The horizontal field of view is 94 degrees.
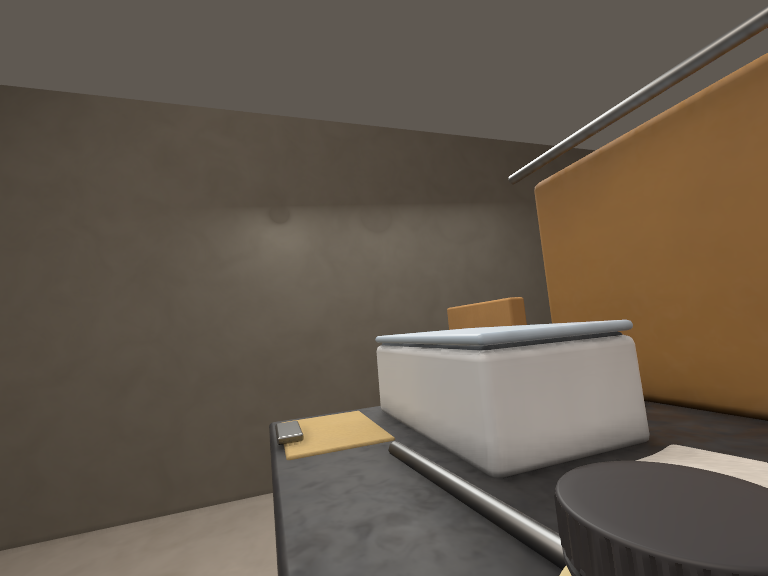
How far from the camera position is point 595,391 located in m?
0.43

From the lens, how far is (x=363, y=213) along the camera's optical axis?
381.2 cm

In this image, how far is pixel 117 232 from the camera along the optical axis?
3077 mm

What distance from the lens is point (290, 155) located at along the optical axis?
364.7 centimetres

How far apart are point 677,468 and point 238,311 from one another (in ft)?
11.45

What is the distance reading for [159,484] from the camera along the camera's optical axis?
9.617 ft

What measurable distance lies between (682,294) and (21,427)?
13.097ft

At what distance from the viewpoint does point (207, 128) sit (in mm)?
3427

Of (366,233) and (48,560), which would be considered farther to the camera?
(366,233)

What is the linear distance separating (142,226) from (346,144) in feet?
6.91

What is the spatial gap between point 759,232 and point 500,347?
410 mm

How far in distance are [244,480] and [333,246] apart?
2.27 metres

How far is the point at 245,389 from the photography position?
3.23 metres

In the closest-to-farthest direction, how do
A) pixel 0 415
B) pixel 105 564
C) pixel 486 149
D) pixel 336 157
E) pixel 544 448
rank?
pixel 544 448 < pixel 105 564 < pixel 0 415 < pixel 336 157 < pixel 486 149

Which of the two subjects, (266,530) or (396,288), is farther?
(396,288)

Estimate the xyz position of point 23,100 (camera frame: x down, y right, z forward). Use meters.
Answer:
(-1.560, -3.000, 2.992)

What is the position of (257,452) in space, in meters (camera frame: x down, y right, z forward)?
(1.459, -1.122, 3.188)

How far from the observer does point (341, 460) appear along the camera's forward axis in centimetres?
47.5

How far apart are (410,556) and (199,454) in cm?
342.4

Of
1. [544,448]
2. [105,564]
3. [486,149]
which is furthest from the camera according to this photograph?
[486,149]

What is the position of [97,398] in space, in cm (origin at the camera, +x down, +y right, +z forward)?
(88.5, -229.4, 287.9)

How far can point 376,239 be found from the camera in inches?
150.35

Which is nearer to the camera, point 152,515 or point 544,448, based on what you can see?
point 544,448
